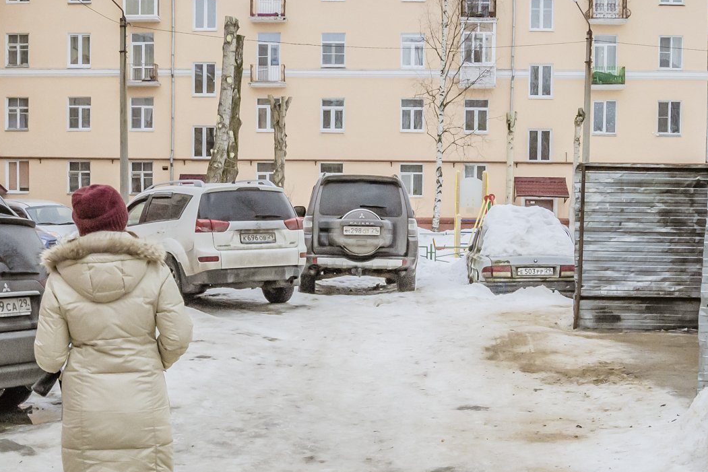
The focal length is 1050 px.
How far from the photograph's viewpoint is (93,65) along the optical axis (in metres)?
48.2

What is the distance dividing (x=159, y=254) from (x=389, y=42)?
44.5 metres

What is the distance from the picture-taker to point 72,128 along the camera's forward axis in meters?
48.2

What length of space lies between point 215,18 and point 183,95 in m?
3.77

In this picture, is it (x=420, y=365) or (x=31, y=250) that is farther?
(x=420, y=365)

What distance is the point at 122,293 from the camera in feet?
14.0

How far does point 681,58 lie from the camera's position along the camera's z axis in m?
48.5

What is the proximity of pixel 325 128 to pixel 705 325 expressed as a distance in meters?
40.1

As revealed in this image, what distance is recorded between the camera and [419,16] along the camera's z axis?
47.8 metres

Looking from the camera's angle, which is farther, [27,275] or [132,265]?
[27,275]

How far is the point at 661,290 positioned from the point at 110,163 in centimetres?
3848

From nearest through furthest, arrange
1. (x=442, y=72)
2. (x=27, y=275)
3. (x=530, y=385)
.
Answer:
(x=27, y=275), (x=530, y=385), (x=442, y=72)

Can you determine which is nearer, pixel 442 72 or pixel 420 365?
pixel 420 365

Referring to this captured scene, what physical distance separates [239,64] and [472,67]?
24.8 meters

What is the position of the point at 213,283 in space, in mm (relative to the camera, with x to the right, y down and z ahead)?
(-2004, 682, 14896)

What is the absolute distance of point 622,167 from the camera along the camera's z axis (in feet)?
41.1

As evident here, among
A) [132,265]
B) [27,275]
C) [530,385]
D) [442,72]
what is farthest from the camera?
[442,72]

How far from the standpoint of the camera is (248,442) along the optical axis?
7.87 m

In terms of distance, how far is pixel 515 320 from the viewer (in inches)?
556

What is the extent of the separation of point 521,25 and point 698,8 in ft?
26.2

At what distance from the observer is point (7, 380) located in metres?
7.56

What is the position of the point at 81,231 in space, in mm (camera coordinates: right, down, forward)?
(-1156, -17, 4443)

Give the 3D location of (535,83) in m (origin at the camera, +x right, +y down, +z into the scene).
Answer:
(8.16, -6.83, 48.20)
